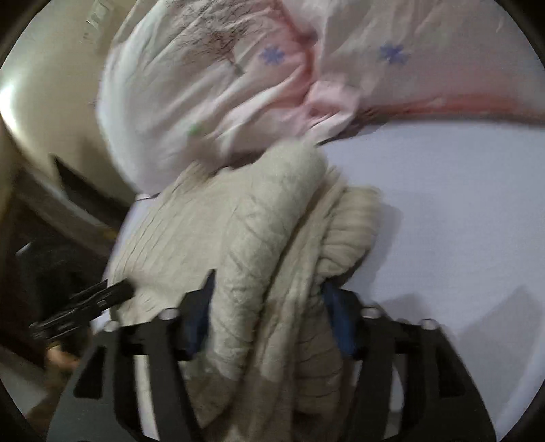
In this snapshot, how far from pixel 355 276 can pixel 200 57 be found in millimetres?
259

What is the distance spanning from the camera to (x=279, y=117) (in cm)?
18.5

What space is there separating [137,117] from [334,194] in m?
0.30

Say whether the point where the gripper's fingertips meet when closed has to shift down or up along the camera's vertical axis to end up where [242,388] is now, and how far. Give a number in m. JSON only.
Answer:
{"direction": "down", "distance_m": 0.038}

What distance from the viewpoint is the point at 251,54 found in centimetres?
15.8

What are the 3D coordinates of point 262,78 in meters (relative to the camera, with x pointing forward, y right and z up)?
(0.168, -0.010, 0.141)

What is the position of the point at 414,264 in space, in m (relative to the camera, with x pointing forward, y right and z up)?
(0.112, 0.093, -0.027)

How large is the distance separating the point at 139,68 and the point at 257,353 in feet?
1.09

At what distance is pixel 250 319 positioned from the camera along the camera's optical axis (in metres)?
0.08

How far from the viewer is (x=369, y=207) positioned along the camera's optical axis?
0.360 ft

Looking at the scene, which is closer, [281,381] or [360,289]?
[281,381]

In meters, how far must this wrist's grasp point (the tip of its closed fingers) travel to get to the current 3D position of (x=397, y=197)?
0.11

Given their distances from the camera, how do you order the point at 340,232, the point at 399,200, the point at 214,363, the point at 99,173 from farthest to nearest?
the point at 99,173 → the point at 399,200 → the point at 340,232 → the point at 214,363

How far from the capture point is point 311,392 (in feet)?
0.25

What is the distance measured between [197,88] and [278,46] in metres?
0.10

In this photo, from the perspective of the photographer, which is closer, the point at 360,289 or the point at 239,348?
the point at 239,348

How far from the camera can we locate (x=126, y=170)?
1.051 ft

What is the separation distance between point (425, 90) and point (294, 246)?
6.77 inches

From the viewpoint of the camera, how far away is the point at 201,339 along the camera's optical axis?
2.77 inches

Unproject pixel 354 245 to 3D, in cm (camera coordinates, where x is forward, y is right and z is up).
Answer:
(10.3, 4.3, -1.2)

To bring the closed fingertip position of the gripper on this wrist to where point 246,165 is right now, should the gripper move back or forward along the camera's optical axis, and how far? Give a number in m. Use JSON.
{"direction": "forward", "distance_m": 0.097}

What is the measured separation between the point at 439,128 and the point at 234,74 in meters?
0.22

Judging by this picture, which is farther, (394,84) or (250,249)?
(394,84)

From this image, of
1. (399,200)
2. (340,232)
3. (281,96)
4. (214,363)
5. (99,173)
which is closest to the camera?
(214,363)

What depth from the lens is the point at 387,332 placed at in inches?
2.31

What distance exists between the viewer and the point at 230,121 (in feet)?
0.66

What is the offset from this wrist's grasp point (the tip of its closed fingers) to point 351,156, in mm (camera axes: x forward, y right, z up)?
(51, 73, 98)
